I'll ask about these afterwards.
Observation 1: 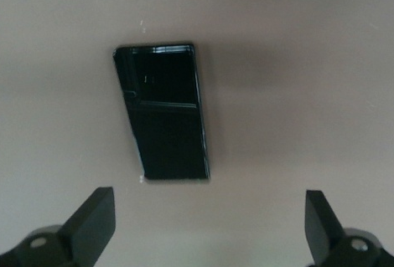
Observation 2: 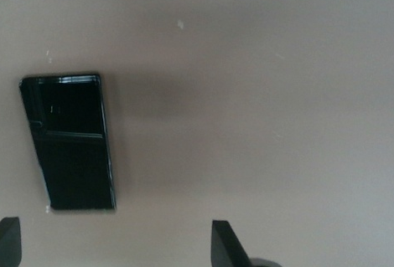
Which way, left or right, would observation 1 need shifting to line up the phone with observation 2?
left
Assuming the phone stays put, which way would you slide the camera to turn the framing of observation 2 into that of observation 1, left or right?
left
